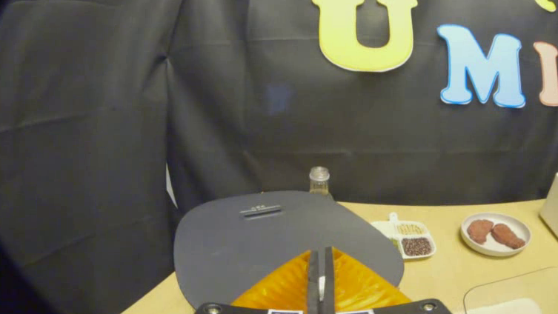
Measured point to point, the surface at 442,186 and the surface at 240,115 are 0.764 metres apart.
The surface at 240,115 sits 0.782 metres from the camera.
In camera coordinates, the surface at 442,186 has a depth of 0.683 metres.
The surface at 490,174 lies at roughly 0.612 metres from the camera.
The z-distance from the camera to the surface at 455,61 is 0.555 metres.
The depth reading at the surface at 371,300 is 0.085 metres.
